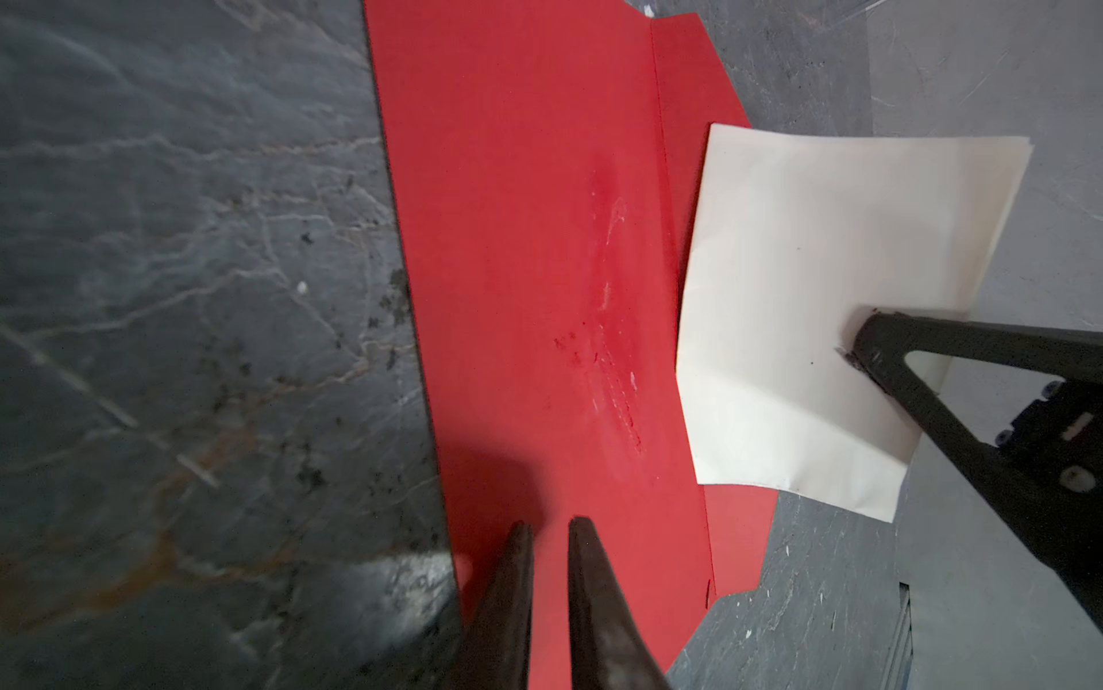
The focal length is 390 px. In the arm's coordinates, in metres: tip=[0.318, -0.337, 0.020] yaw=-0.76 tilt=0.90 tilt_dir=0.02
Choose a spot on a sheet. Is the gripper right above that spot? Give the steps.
Sheet: pixel (836, 228)
Spot straight below the gripper: (529, 540)
Error right in the image: about 0.104 m
Error up in the image: about 0.089 m
Image right, in the arm's axes = (cos(yaw), sin(yaw)) = (cos(-0.76), sin(-0.76)) = (0.725, -0.689)
Image up, in the arm's axes = (-sin(yaw), cos(yaw)) = (0.689, 0.725)
Move = error right * image right + error up * image up = 0.104 * (0.725, -0.689) + 0.089 * (0.689, 0.725) = (0.137, -0.007) m
Goal = tip + move = (0.318, -0.337) + (0.137, -0.007) = (0.455, -0.344) m
Distance to move = sqrt(0.137^2 + (-0.007)^2) = 0.137 m
Lined up (within 0.02 m)? 0.137 >= 0.02, so no
